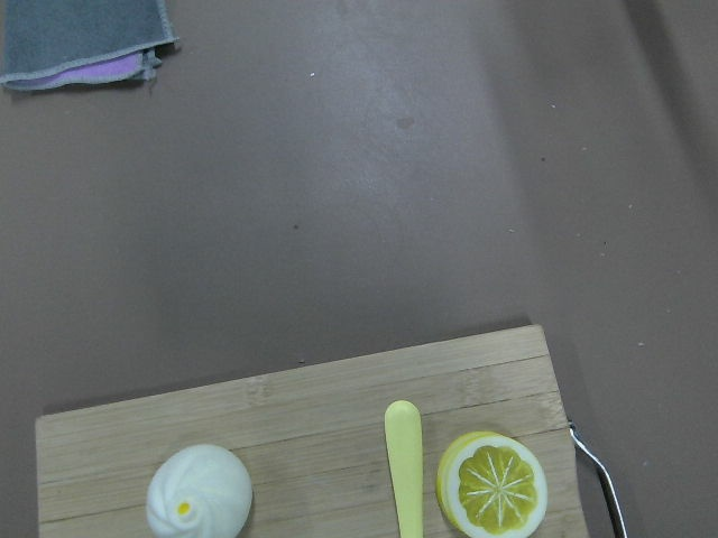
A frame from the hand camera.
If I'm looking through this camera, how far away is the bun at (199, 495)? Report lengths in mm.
281 mm
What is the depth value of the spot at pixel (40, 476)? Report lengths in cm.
32.1 cm
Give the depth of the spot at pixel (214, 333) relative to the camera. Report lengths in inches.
14.0 in
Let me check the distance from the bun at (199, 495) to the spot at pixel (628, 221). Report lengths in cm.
32.7 cm
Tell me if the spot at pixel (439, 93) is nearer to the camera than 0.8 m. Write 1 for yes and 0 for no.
1
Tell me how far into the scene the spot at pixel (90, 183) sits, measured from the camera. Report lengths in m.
0.384 m
